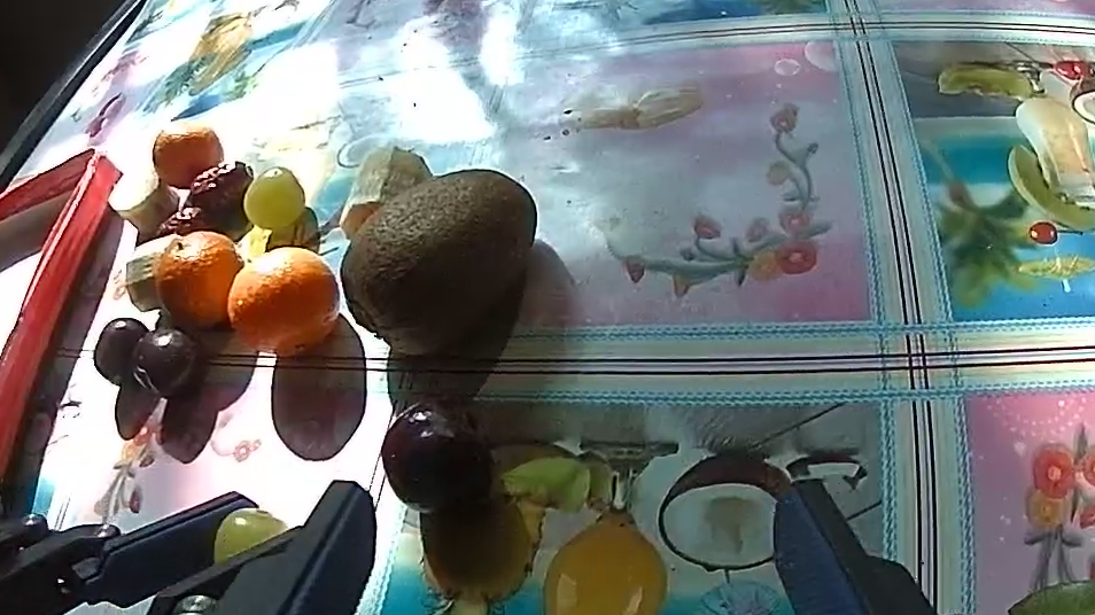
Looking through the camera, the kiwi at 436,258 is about 0.185 m away.
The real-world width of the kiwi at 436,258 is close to 0.059 m.
